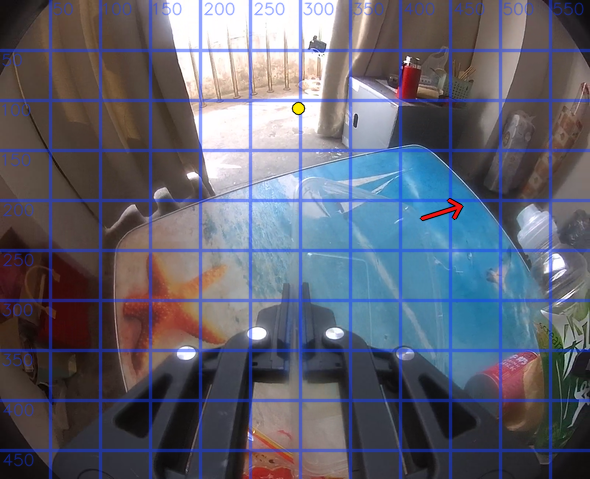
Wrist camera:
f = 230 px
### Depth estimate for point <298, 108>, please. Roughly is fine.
1442 mm

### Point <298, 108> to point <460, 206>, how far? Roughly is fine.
1456 mm

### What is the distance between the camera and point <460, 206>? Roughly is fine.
295 mm

